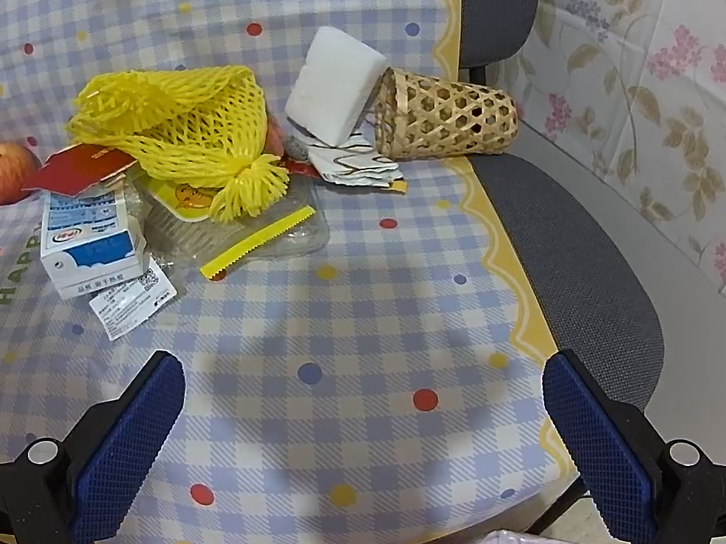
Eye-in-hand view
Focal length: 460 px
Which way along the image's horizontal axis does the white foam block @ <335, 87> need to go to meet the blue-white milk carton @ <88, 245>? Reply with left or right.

left

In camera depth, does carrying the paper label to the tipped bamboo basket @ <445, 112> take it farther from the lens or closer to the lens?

farther

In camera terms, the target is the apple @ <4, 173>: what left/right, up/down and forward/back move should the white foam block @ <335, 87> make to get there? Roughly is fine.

left by 37 centimetres, down by 7 centimetres and back by 3 centimetres

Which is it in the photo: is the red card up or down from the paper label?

up

